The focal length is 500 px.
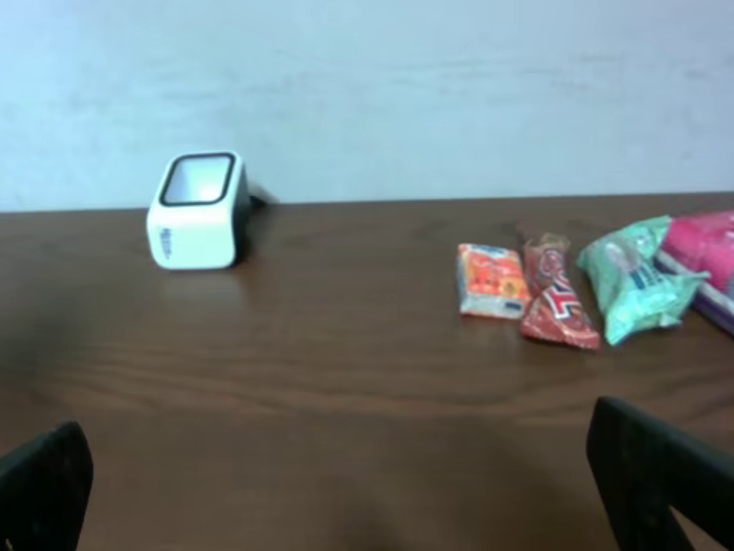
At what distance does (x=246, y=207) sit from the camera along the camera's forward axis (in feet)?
1.829

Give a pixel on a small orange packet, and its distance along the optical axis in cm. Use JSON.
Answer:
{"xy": [493, 282], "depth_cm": 40.4}

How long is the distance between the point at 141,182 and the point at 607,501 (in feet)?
2.086

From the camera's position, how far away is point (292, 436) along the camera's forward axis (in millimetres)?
311

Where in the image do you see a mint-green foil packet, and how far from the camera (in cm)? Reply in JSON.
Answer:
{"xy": [636, 279], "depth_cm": 38.2}

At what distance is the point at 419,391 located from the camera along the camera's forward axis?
0.343 meters

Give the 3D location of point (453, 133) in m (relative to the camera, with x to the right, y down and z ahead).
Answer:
(0.094, -0.156, 0.557)

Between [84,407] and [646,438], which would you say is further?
[84,407]

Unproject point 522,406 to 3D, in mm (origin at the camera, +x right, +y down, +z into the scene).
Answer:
(99, 84, 329)

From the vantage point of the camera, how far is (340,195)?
1.989 ft

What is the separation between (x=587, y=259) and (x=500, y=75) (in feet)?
0.702

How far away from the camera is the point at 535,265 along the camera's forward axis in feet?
1.422

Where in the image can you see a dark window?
(198, 178)

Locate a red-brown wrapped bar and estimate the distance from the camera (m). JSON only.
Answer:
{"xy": [554, 293], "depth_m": 0.386}

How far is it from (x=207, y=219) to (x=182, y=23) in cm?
22.6

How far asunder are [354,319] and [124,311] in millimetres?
211

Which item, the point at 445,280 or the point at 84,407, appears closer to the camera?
the point at 84,407

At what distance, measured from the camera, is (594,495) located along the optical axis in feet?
0.901

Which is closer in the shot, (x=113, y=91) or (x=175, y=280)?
(x=175, y=280)

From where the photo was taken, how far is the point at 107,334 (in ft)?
1.336

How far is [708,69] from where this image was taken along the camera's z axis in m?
0.512
